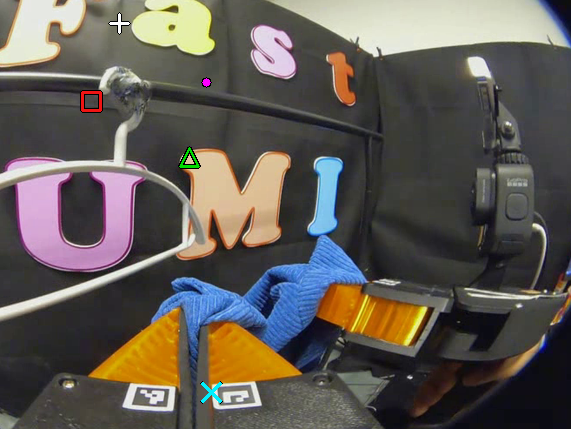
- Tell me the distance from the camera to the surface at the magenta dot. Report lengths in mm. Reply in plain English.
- About 600 millimeters.
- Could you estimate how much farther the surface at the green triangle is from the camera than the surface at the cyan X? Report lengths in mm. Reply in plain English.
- I'd say 516 millimeters.
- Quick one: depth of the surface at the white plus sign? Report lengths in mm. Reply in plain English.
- The camera is 412 millimeters from the surface at the white plus sign.
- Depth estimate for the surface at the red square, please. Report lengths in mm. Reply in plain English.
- 416 millimeters or so.
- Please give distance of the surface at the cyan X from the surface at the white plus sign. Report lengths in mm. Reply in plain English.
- ~739 millimeters
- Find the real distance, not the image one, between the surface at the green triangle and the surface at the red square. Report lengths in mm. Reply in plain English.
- About 262 millimeters, straight-line.
